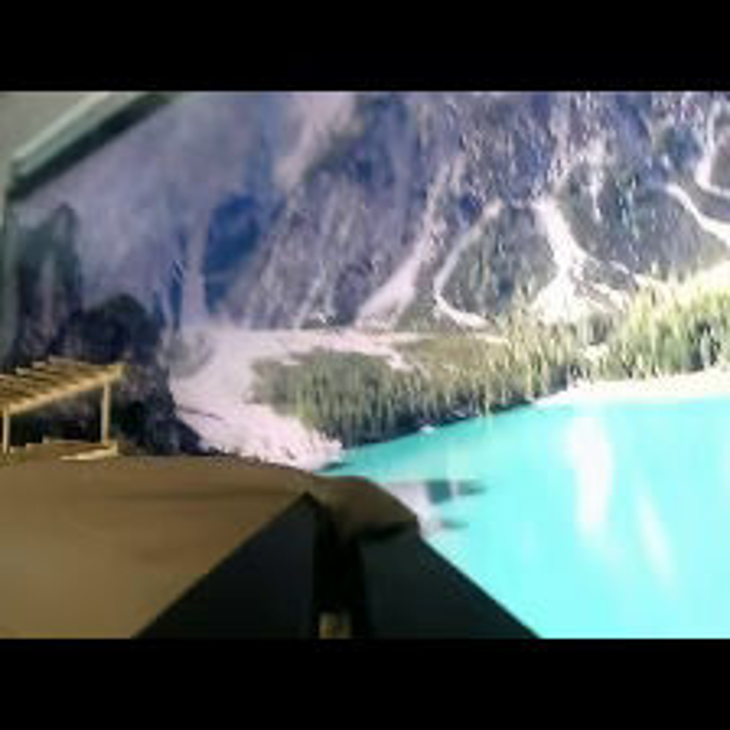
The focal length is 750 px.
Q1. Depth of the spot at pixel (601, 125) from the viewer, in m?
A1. It's 0.626 m away.

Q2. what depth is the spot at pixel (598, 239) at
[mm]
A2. The camera is 605 mm from the spot at pixel (598, 239).

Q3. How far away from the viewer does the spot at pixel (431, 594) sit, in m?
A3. Estimated at 0.111 m.

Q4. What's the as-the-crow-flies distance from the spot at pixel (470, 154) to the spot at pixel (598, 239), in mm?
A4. roughly 161 mm

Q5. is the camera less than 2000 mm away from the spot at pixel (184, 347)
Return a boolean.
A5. true

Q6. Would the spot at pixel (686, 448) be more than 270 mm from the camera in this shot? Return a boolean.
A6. true

